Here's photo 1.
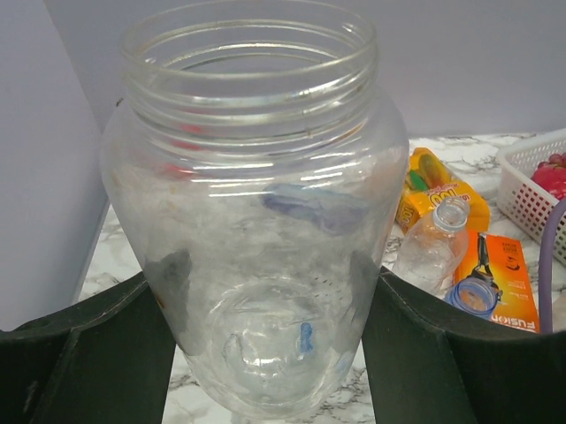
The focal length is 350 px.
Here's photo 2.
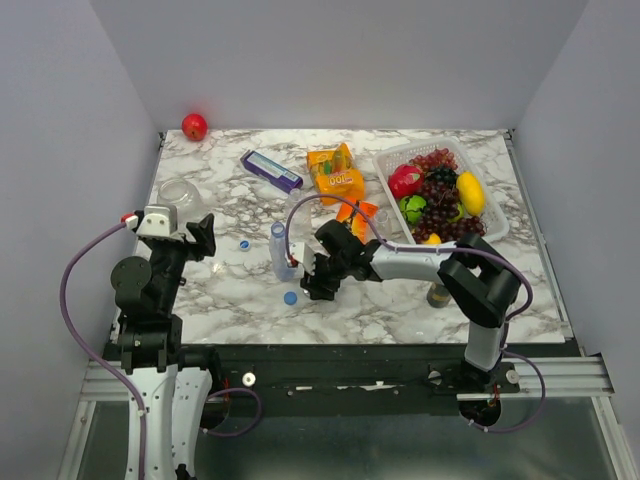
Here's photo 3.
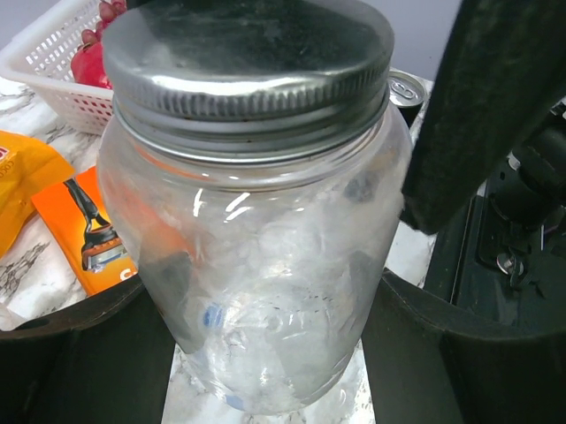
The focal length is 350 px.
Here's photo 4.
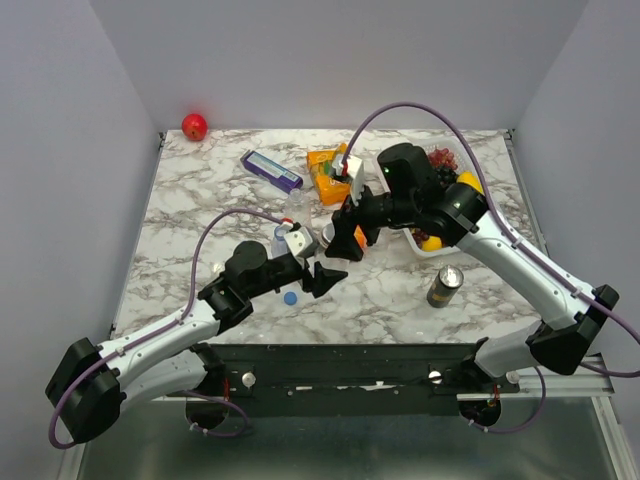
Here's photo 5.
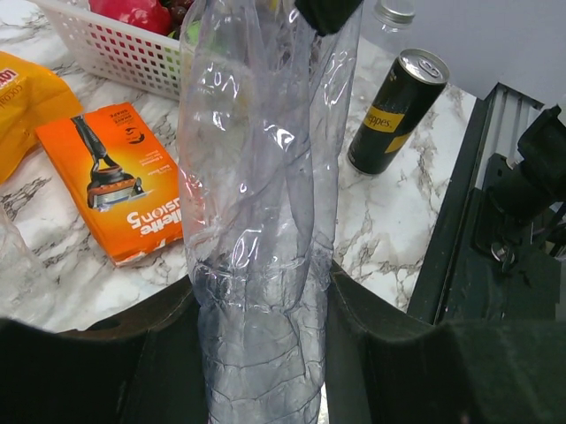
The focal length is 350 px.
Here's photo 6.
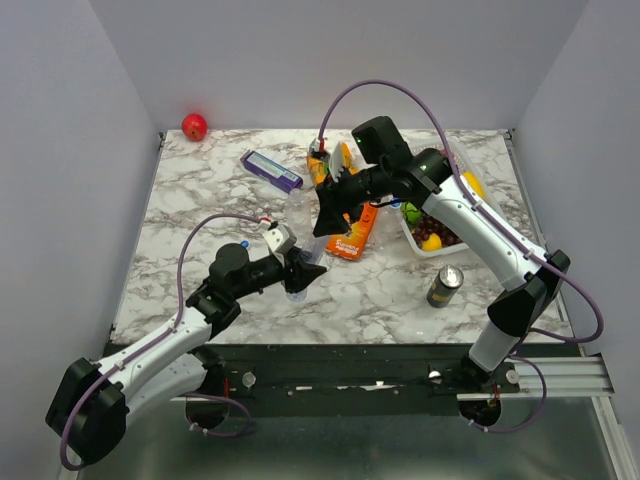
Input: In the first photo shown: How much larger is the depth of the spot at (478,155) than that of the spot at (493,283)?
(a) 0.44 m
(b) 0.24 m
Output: (b)
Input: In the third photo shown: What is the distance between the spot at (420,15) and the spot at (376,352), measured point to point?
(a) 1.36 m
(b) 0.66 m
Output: (b)
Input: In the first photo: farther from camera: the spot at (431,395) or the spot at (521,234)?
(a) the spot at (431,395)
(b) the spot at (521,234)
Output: (b)
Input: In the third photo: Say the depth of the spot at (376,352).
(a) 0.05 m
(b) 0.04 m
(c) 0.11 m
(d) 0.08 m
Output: (c)
